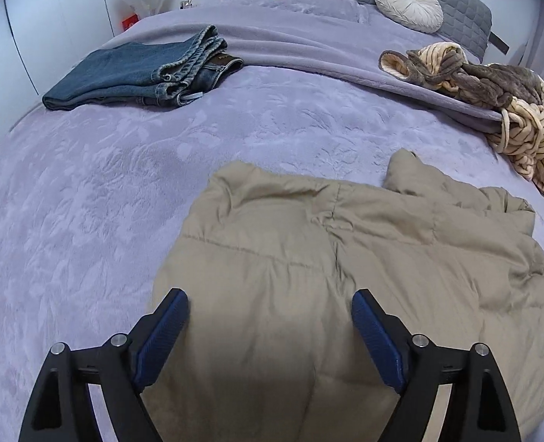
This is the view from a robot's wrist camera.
**Using depth, how far is pixel column 199, row 382 from pixel column 172, row 232? Give it in metres. Number only.**
0.129

**What's the depth of pixel column 172, row 232 in this frame? Give it in metres. Number only.**
0.192

**Distance of pixel column 203, row 94 relative to pixel column 433, row 275? Give it in metres. Number only.**
0.378

**Of the two, pixel column 199, row 382 and pixel column 183, row 227, which one is farther back?**
pixel column 183, row 227

**Check the photo: how much farther is pixel column 321, row 45 than pixel column 146, row 143? Give it in metres. Number only.**
0.164

